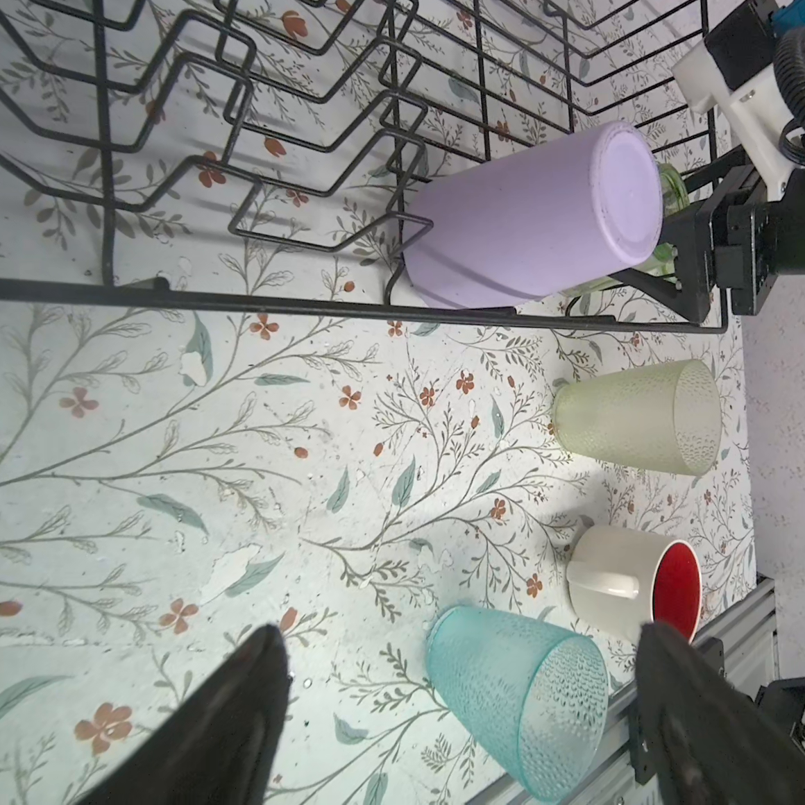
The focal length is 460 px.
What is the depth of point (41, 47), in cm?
20.3
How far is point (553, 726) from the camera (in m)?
0.286
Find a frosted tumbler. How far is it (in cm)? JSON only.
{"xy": [519, 676], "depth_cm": 24.3}
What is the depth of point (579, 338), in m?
0.441
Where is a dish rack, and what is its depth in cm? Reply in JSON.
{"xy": [459, 51], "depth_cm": 36.2}
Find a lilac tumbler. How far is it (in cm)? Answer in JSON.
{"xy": [542, 219], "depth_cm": 21.8}
